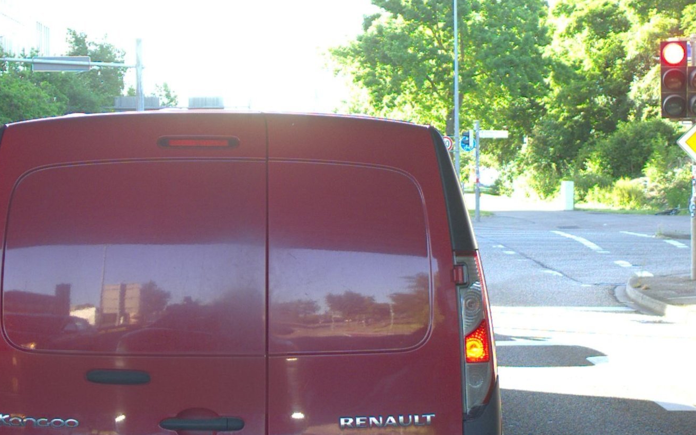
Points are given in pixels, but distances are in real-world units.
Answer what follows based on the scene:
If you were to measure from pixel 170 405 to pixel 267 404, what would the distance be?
0.27 metres

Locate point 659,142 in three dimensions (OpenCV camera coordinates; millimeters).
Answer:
(13337, -3218, 78219)

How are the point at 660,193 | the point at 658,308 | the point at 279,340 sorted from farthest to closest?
1. the point at 660,193
2. the point at 658,308
3. the point at 279,340

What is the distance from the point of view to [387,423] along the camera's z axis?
16.8 ft

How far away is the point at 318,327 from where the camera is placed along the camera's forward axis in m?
5.07

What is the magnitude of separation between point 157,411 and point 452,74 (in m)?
69.3

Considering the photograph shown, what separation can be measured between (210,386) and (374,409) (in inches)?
18.4

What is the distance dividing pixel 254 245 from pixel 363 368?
0.46 meters

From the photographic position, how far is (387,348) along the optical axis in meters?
5.10

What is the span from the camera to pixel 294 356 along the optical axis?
16.6ft

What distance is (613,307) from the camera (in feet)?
75.3

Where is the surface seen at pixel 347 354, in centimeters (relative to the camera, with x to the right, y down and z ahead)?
(0, 38, 511)

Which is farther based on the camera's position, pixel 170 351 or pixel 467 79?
pixel 467 79

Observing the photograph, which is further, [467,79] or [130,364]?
[467,79]

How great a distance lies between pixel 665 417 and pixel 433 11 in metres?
60.9

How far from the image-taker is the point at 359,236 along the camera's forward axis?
5.15 metres

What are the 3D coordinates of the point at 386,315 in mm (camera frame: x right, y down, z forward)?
(110, 275, 5136)

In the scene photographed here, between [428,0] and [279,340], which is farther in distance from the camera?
[428,0]

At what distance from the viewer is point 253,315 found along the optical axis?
5.07 meters

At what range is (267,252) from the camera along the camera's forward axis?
16.7ft

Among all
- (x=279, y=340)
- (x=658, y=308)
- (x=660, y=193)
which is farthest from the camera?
(x=660, y=193)

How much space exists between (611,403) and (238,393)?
8491 millimetres

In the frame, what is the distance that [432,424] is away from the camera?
5.13 m
